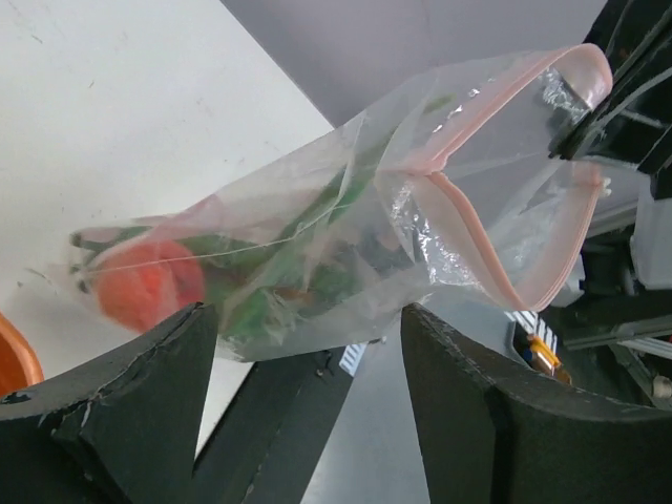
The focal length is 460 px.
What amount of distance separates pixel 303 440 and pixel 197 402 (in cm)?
45.9

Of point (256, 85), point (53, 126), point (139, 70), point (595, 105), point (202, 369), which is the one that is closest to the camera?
point (202, 369)

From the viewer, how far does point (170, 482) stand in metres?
0.101

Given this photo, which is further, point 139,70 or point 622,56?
point 139,70

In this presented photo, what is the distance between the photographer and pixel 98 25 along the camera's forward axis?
0.538m

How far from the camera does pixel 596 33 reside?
0.250 meters

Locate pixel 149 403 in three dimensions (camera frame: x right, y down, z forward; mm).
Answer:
(-37, 30, 88)

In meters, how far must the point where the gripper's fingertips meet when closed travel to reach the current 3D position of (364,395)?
0.517

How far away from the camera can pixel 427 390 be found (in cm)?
11.5

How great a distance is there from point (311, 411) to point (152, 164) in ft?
1.161

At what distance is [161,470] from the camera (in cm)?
9.5

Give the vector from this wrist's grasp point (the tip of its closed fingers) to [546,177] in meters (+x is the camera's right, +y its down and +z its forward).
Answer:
(0.107, -0.056, 0.066)

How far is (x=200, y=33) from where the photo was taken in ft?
2.116

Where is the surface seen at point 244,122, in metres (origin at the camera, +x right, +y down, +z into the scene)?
(-0.132, -0.182, 0.643)

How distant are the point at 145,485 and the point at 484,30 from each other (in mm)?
701

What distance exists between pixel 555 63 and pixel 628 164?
4.15 inches

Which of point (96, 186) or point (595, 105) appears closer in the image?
point (595, 105)

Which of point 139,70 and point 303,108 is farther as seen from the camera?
point 303,108

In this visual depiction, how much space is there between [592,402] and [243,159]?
59.1 centimetres

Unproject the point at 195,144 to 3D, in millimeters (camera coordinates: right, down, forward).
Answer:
(-181, -136, 576)

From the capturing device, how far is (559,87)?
192 mm

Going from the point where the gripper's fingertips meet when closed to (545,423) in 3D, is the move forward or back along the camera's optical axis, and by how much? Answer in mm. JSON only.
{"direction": "back", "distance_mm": 89}

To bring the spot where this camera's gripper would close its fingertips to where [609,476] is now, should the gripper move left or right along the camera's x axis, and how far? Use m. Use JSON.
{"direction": "right", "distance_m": 0.041}

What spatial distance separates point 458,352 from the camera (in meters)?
0.100

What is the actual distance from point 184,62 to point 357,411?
526mm

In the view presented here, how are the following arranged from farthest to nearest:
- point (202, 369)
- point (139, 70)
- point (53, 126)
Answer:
point (139, 70), point (53, 126), point (202, 369)

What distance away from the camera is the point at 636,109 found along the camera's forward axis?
0.236 m
